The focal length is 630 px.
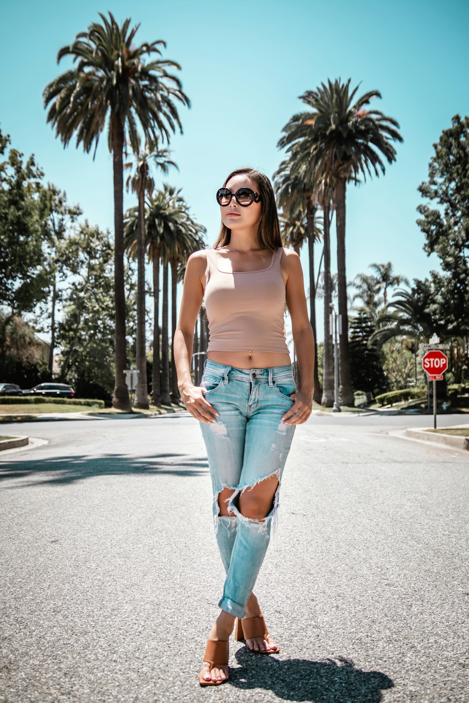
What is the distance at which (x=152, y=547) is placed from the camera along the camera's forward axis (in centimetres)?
473

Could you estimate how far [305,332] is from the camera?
3064 millimetres

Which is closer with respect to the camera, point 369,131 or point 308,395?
point 308,395

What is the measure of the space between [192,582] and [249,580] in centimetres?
133

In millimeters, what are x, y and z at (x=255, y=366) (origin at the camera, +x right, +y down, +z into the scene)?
(92, 65, 2803)

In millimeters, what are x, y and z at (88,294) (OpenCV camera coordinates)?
(-12728, -5022, 55406)

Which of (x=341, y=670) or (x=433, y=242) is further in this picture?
(x=433, y=242)

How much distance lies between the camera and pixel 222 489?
279 cm

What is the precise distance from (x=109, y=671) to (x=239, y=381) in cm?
130

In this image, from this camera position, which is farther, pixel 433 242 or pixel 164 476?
pixel 433 242

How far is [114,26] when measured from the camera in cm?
3030

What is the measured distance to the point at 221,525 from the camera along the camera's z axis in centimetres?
285

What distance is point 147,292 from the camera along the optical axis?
6138cm

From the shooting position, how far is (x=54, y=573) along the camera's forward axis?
4.03m

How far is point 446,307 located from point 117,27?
2478 cm

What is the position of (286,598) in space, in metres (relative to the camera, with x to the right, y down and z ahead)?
(0.29, 1.39, 3.57)

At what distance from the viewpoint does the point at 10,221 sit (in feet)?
111

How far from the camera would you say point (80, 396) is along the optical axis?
57.4 metres

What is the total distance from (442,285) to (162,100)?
20.5m

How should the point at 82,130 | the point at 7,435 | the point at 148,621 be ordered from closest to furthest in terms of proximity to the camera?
the point at 148,621 < the point at 7,435 < the point at 82,130

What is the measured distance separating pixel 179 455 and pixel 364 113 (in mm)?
28479

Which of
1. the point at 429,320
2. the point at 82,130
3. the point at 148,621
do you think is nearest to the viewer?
the point at 148,621

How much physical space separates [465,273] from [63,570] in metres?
38.9
